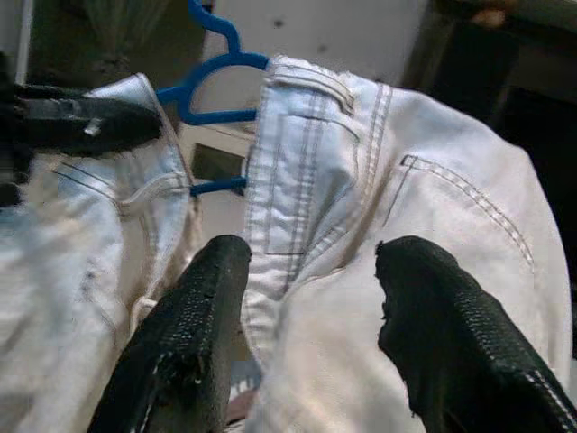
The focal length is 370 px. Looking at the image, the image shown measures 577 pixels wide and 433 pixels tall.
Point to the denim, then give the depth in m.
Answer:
[360,225], 0.187 m

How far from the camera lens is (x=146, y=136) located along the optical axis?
0.213 meters

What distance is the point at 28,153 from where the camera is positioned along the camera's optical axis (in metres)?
0.181

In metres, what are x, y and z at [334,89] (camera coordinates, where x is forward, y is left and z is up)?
(0.188, -0.024, 0.064)

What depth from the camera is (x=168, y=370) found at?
0.057 m

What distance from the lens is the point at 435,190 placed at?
0.184 m

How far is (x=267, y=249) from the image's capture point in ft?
0.622

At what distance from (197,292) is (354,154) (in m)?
0.139

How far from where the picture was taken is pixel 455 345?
6.5 cm

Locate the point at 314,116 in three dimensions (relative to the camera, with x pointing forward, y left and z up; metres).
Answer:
(0.187, -0.013, 0.049)

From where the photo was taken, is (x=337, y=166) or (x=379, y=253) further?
(x=337, y=166)

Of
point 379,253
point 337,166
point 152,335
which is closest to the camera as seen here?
point 152,335

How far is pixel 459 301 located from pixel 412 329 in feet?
0.047

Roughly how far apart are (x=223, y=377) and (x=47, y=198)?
18.5 cm

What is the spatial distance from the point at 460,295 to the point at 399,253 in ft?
0.084

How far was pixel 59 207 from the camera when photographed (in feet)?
0.673

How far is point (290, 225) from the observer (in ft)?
0.624

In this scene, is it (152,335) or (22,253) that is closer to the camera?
(152,335)
